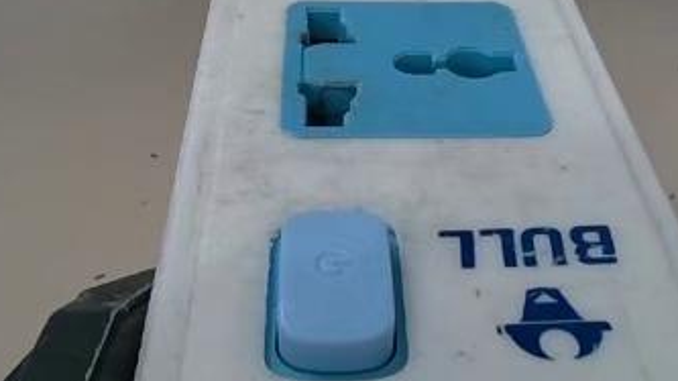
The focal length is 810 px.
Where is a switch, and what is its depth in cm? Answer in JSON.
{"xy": [332, 300], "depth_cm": 6.8}
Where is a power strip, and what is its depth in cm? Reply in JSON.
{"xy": [440, 375], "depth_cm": 6.6}
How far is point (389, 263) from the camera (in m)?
0.07
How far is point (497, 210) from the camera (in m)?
0.08
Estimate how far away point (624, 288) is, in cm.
7.3
